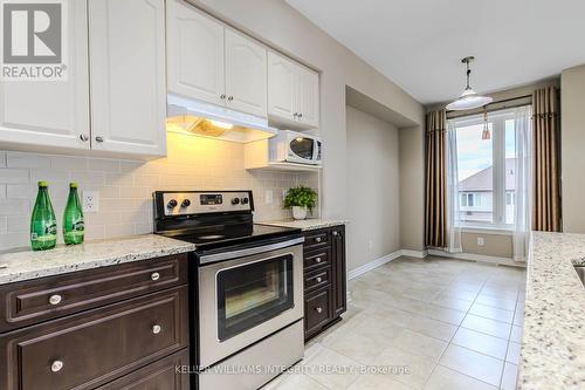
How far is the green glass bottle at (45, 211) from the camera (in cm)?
133.4
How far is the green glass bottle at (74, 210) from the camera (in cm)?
145.1
